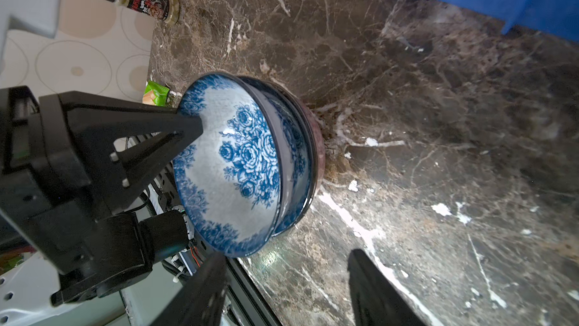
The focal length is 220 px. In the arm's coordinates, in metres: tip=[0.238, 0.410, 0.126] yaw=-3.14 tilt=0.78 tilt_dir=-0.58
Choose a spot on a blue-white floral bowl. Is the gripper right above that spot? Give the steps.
Blue-white floral bowl: pixel (234, 168)
Spot straight below the gripper: (370, 195)
Offset right in the picture ≈ -0.104 m
Offset up in the picture ≈ 0.016 m
Picture right, in the arm's axes = (cos(yaw), sin(yaw)) = (cos(-3.14), sin(-3.14)) = (-1.000, -0.002)
Picture up, in the arm's axes = (-sin(yaw), cos(yaw)) = (0.002, -1.000)
Move = offset right × picture right + offset up × picture up = -0.104 × (-1.000, -0.002) + 0.016 × (0.002, -1.000) = (0.104, -0.016) m
Goal = tip + move = (0.238, 0.410) + (0.104, -0.016) = (0.342, 0.394) m
Length of the move = √(0.104² + (-0.016)²) = 0.105 m
Lined up (within 0.02 m)? 0.105 ≥ 0.02, so no
